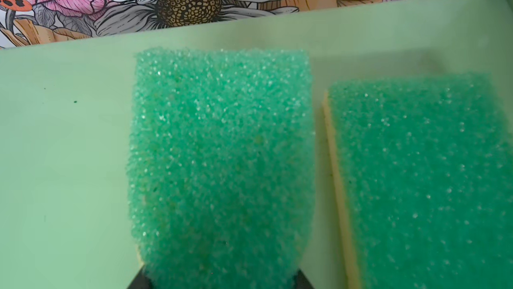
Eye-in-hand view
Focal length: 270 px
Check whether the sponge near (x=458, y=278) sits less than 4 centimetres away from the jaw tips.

no

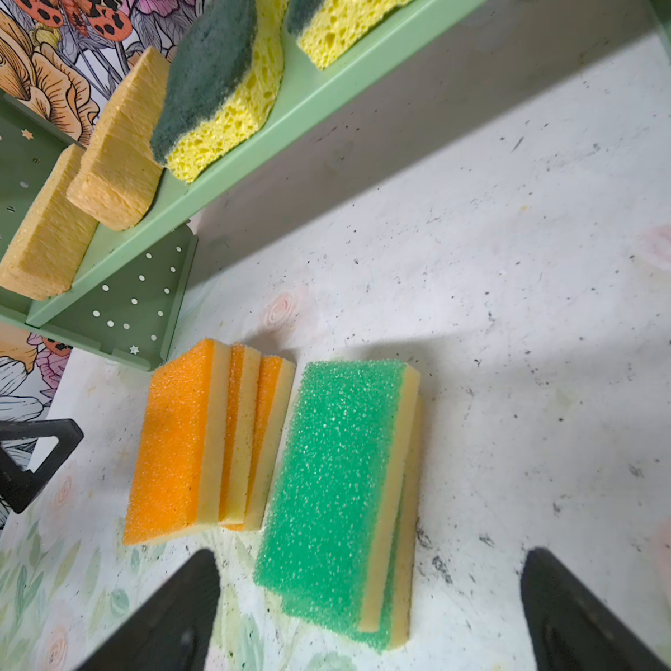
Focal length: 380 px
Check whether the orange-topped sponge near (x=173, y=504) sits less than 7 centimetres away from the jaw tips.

no

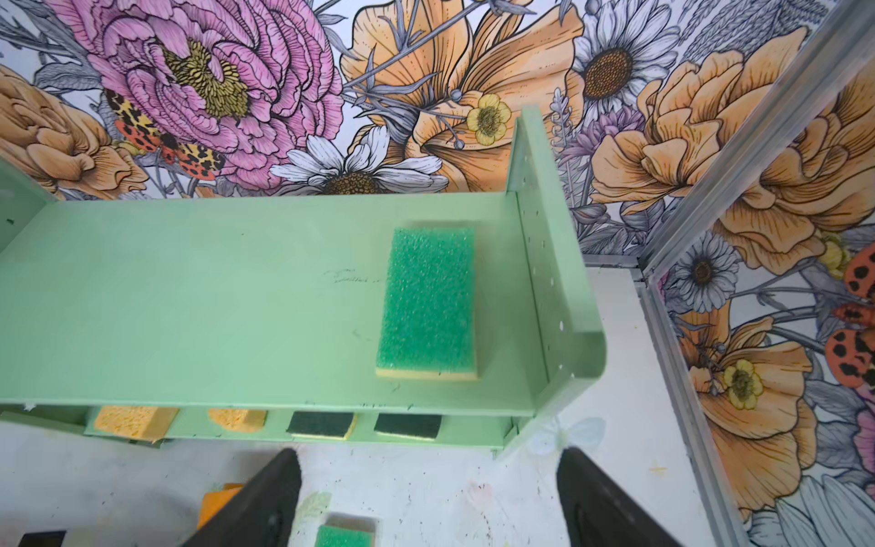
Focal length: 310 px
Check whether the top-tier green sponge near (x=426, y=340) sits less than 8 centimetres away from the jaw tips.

no

